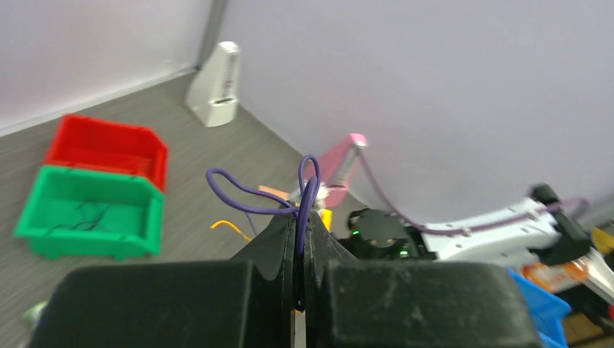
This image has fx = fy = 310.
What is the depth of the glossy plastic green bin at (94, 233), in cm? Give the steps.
True size ~ 13.0 cm
Opposite edges: (86, 254), (93, 171)
Apparent size = sqrt((93 - 86)**2 + (254 - 171)**2) = 83 px
Depth = focal length * true size / apparent size = 310 * 13.0 / 83 = 48.6 cm
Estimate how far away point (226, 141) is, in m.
0.79
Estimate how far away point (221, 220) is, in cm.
64.8
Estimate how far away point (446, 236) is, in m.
0.46
